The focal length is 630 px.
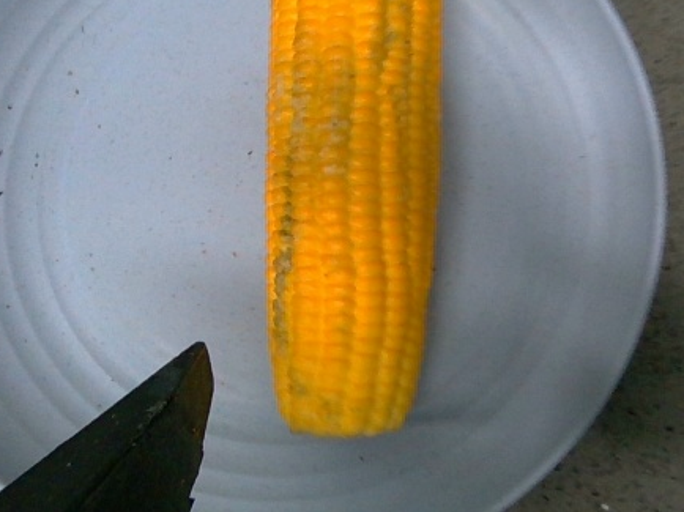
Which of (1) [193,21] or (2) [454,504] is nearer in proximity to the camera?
(2) [454,504]

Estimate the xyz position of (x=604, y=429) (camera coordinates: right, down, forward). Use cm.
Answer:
(8.3, 5.5, 19.4)

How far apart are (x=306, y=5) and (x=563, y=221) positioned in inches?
3.98

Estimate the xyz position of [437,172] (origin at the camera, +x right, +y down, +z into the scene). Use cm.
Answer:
(2.5, -2.2, 16.4)

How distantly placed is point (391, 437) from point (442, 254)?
56 millimetres

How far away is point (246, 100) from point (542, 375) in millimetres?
125

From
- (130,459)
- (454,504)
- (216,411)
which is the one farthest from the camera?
(216,411)

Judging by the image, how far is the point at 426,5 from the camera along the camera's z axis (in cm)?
16.1

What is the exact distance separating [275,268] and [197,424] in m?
0.063

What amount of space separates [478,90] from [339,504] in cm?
13.2

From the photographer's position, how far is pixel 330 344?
15.0 centimetres

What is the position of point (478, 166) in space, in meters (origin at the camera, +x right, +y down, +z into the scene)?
(0.044, -0.029, 0.196)

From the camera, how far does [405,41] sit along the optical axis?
0.155 m

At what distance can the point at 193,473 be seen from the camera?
0.326 ft

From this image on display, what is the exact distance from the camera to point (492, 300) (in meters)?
0.190

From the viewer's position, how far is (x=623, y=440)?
19.4cm

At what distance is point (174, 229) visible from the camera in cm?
20.0

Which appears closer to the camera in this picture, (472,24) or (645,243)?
(645,243)

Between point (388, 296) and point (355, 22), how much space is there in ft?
0.224

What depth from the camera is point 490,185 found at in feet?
0.641

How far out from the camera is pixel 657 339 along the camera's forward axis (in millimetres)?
197

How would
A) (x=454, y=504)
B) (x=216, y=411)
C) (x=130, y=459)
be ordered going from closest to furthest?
1. (x=130, y=459)
2. (x=454, y=504)
3. (x=216, y=411)
